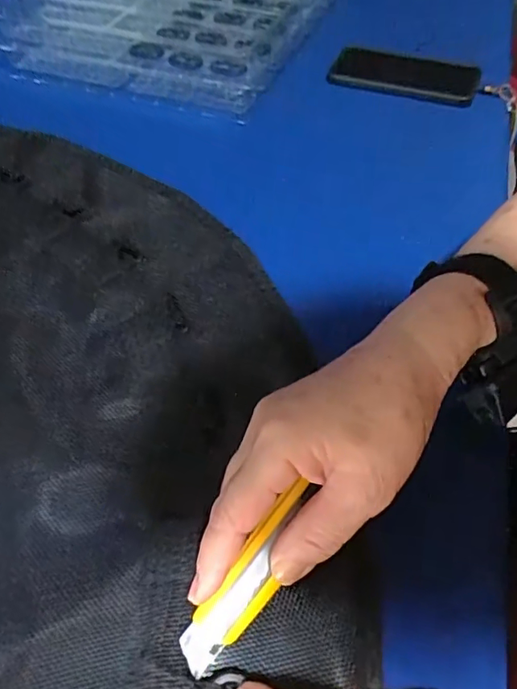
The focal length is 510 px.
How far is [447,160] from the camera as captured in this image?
0.61 meters

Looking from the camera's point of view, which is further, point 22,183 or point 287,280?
point 287,280

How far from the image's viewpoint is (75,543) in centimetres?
30.3

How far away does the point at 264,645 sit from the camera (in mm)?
269

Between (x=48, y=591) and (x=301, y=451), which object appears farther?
(x=48, y=591)

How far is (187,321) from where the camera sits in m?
0.38

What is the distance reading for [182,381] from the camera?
35.3cm

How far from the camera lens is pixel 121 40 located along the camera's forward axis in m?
0.56

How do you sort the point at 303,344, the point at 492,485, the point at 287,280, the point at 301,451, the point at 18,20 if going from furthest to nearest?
the point at 287,280
the point at 18,20
the point at 303,344
the point at 492,485
the point at 301,451

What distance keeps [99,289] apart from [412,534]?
0.29 metres

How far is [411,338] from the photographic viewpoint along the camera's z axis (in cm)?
25.3

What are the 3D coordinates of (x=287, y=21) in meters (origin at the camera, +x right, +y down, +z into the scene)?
(0.035, -0.392, 0.612)

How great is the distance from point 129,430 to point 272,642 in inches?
5.94

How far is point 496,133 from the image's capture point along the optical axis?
1.884 feet

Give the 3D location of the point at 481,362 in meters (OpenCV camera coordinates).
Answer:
(0.130, 0.010, 0.297)

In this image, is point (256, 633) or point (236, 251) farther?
point (236, 251)

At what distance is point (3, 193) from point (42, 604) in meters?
0.36

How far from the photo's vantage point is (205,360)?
361 mm

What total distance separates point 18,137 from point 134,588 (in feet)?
1.50

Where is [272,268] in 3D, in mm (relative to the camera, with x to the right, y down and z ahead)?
(22, -120, 805)

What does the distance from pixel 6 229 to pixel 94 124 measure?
9.96 inches

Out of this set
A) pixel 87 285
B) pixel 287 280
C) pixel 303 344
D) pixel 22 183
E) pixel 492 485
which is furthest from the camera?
pixel 287 280

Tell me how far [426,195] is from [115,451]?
513 mm
